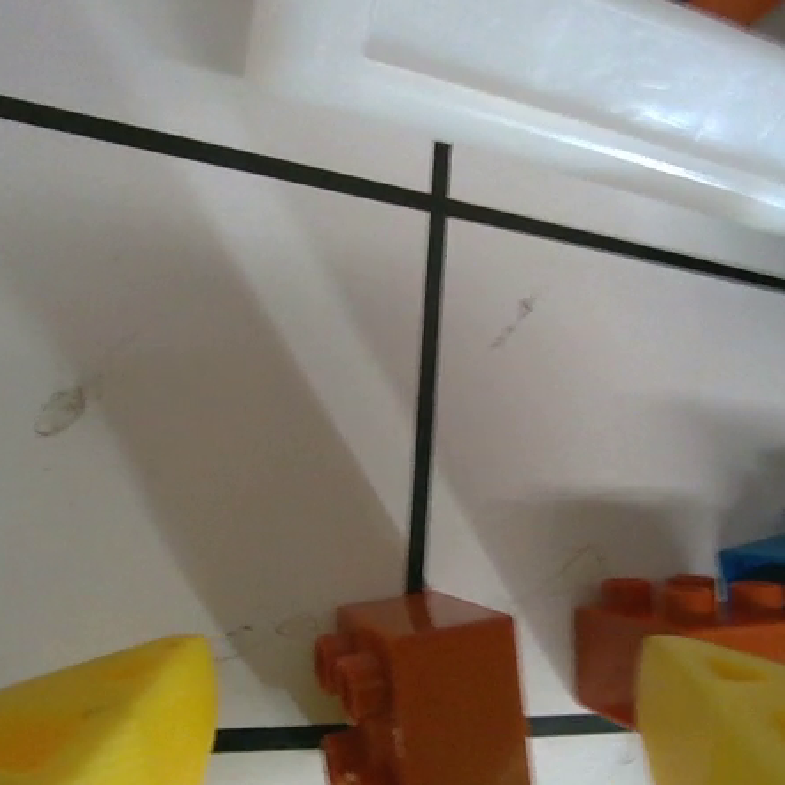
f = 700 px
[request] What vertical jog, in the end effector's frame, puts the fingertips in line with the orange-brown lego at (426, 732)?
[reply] Down 0.7 centimetres
